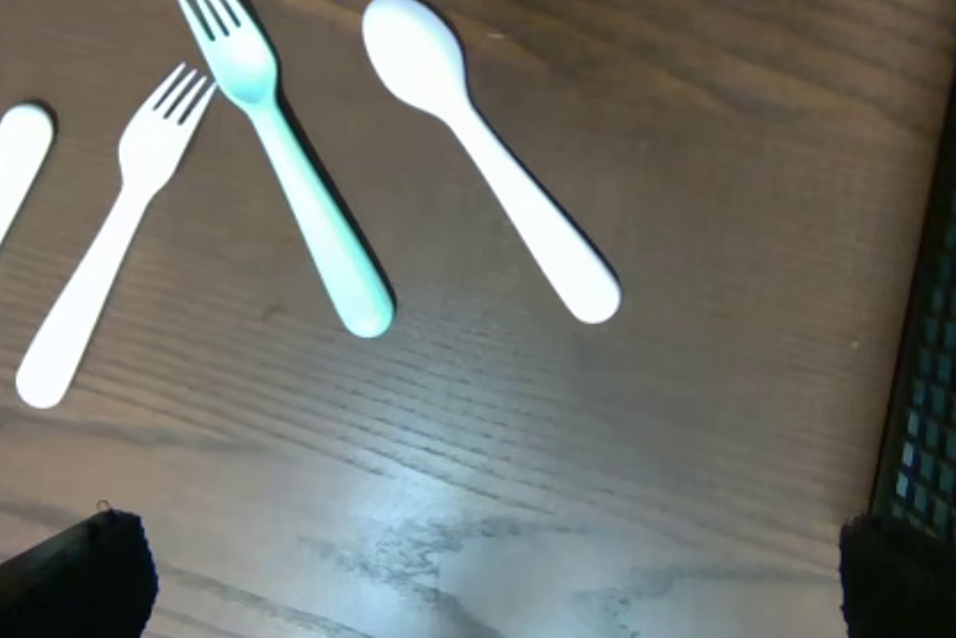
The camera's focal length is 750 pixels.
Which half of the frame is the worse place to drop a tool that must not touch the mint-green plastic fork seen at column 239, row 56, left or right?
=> left
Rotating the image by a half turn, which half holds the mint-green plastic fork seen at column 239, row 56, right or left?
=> right
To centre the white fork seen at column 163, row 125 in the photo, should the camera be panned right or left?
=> left
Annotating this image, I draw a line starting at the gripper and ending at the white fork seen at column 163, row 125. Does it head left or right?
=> left
